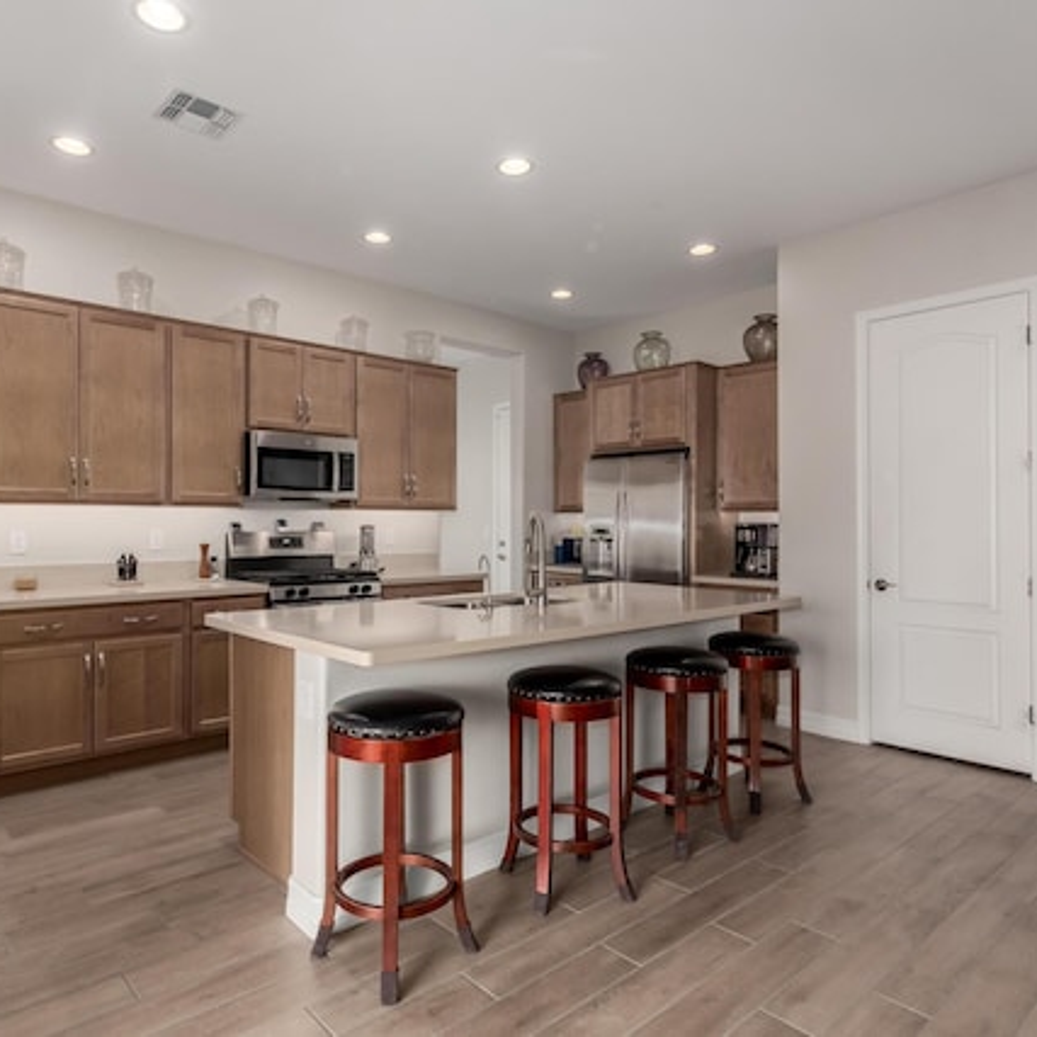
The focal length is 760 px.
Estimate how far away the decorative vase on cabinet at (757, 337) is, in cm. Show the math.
Edge pixels: (759, 313), (759, 362)
True span ≈ 34.1 cm
Apparent span = 362 − 313 = 49 px
Distance = focal length × true span ÷ apparent span = 760 × 34.1 ÷ 49 = 528.9 cm
